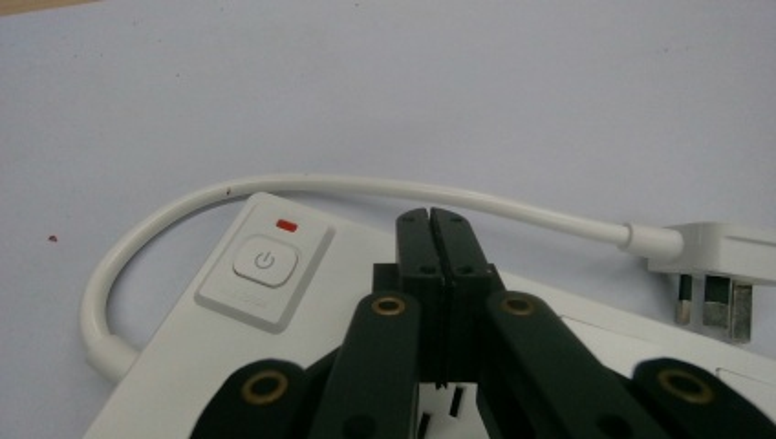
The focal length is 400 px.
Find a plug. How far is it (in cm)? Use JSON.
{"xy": [729, 251], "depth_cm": 12.3}
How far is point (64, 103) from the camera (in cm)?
19.2
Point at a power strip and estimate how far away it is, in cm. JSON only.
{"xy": [266, 306], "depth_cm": 11.3}
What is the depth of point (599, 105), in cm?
20.8
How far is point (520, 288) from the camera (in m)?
0.122
